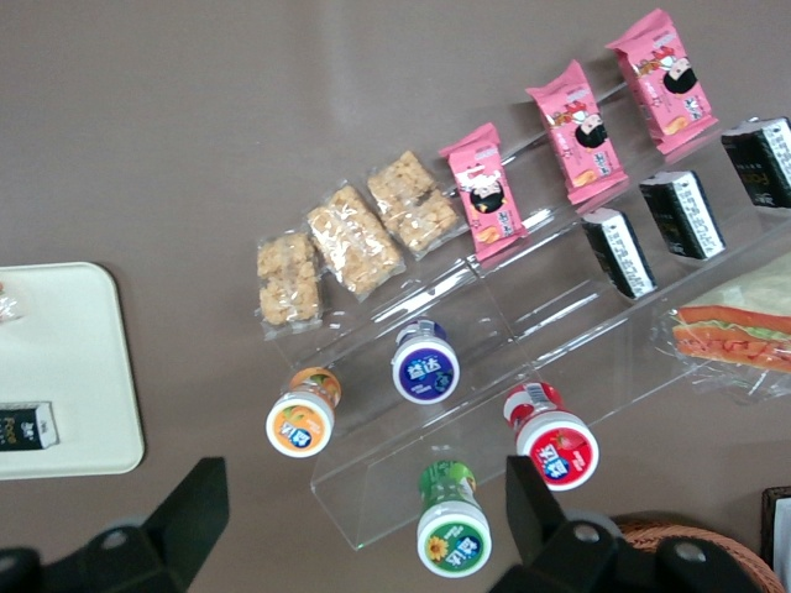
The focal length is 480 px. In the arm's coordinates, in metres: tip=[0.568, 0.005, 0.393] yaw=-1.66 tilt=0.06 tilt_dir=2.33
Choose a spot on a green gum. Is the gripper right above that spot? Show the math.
Green gum: pixel (452, 525)
Going straight down, the gripper lands at: (408, 283)
Error right in the picture ≈ 0.038 m
Error up in the picture ≈ -0.149 m
Picture right, in the arm's axes = (cos(yaw), sin(yaw)) = (cos(-1.66), sin(-1.66)) = (-0.089, -0.996)
Picture up, in the arm's axes = (-sin(yaw), cos(yaw)) = (0.996, -0.089)
Move = error right × picture right + error up × picture up = 0.038 × (-0.089, -0.996) + (-0.149) × (0.996, -0.089) = (-0.152, -0.025) m
Target = tip + move = (0.568, 0.005) + (-0.152, -0.025) = (0.416, -0.020) m
Length of the move = √((-0.152)² + (-0.025)²) = 0.154 m
Lined up (within 0.02 m)? 0.154 ≥ 0.02, so no
